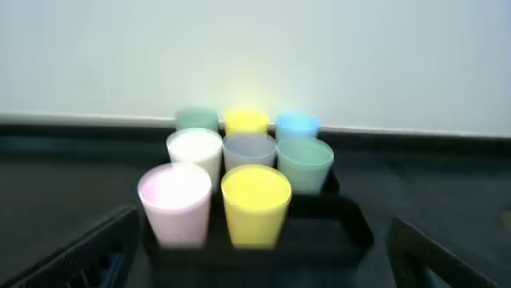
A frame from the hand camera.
> Width of the pink cup at (174, 185) please. [m] Use a full sentence.
The pink cup at (174, 185) has a width of 0.065 m.
> Width of the yellow cup at (256, 186) please. [m] Use a full sentence.
The yellow cup at (256, 186) has a width of 0.062 m.
> Find which of the yellow cup at (256, 186) and the white cup at (194, 143) lies farther from the camera. Use a full sentence.
Seen from the camera, of the yellow cup at (256, 186) and the white cup at (194, 143) the further one is the white cup.
> In the real world, how long is the yellow cup at (256, 186) in m? Use a full sentence.
The actual length of the yellow cup at (256, 186) is close to 0.092 m.
> Camera-to-black tray at (325, 239) range in m? Use a full sentence.
The black tray at (325, 239) has a depth from the camera of 0.332 m.
